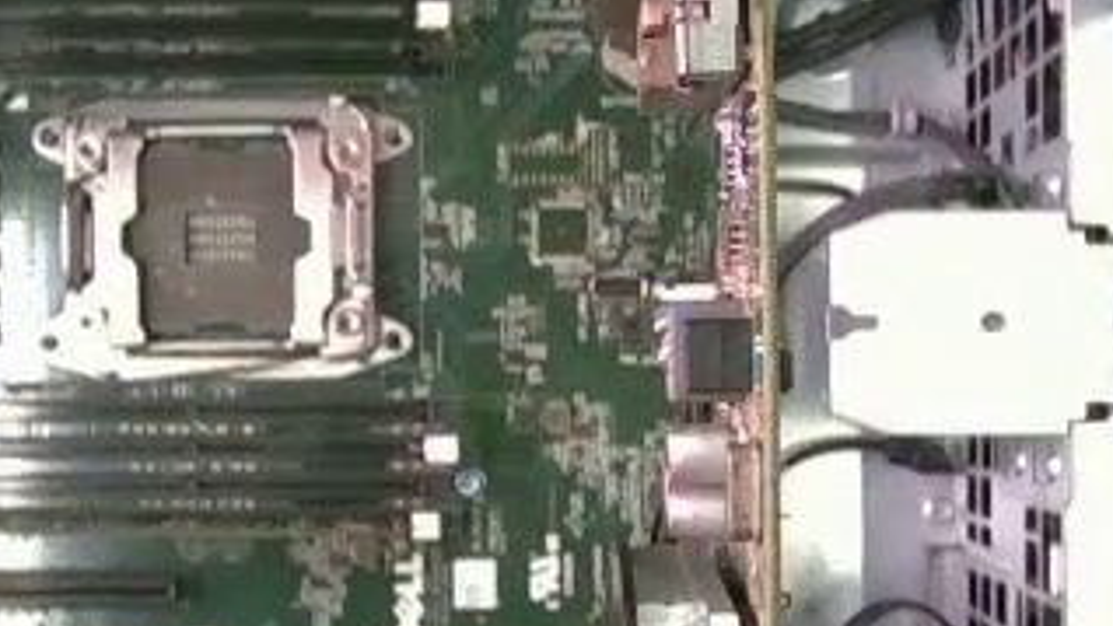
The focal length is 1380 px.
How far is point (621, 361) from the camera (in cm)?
38.0
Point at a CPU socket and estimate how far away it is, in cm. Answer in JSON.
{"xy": [211, 215], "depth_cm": 37.4}
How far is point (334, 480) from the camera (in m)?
0.374
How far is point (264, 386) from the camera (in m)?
0.374
